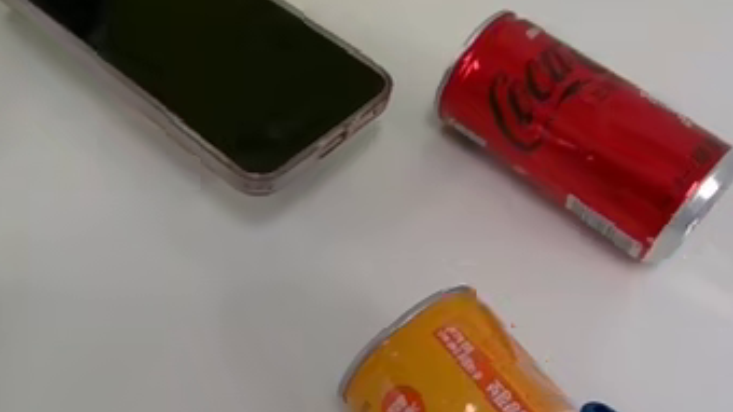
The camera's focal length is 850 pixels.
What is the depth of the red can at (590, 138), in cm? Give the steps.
True span: about 10.4 cm
Opposite edges: (465, 50), (701, 215)
Span in pixels = sqrt((701 - 465)^2 + (215 - 50)^2) = 288 px
Distance = focal length * true span / span in pixels = 850 * 10.4 / 288 = 30.7 cm
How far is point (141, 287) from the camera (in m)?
0.295
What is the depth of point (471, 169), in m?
0.348
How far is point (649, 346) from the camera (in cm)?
30.0
